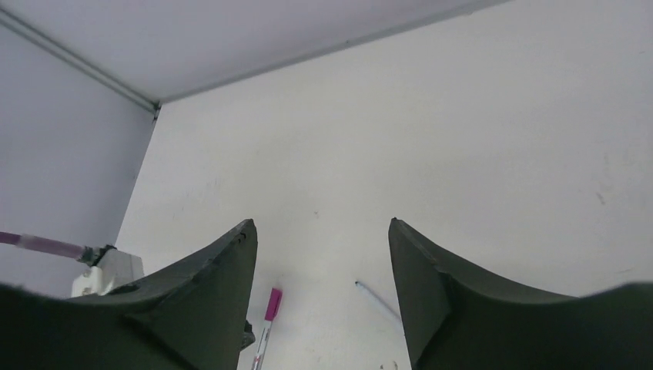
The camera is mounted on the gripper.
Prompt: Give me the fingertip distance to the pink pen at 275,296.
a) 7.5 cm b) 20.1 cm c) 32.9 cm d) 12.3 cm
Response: c) 32.9 cm

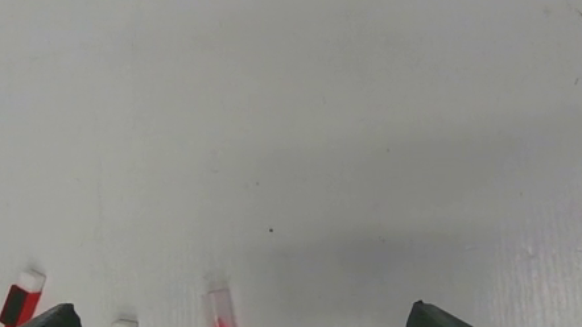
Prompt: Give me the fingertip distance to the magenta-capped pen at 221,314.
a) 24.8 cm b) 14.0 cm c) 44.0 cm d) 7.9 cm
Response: b) 14.0 cm

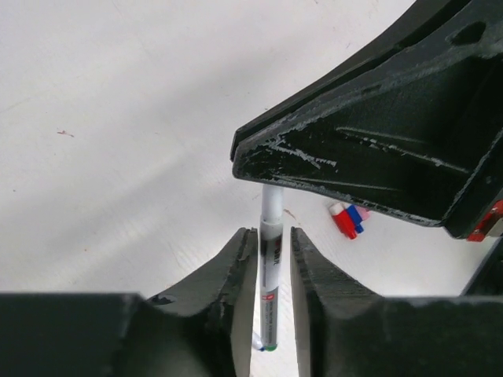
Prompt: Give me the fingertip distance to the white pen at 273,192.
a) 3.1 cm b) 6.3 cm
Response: a) 3.1 cm

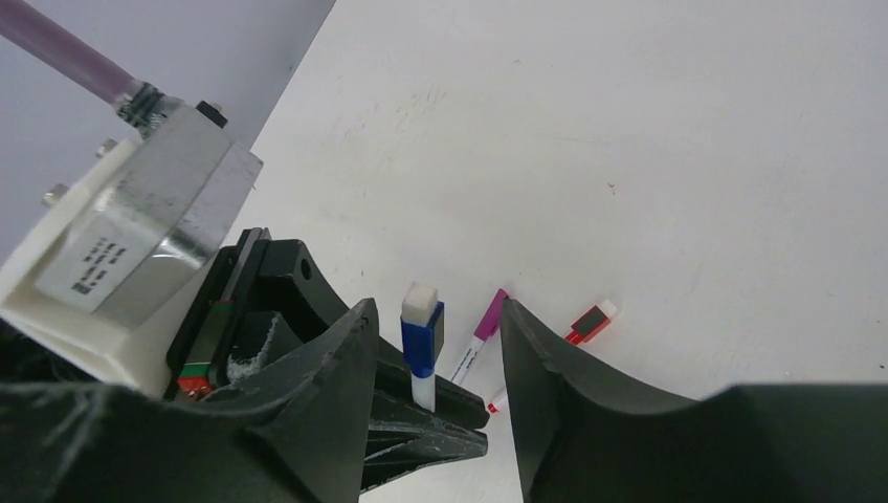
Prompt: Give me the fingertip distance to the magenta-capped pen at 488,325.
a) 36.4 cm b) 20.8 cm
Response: b) 20.8 cm

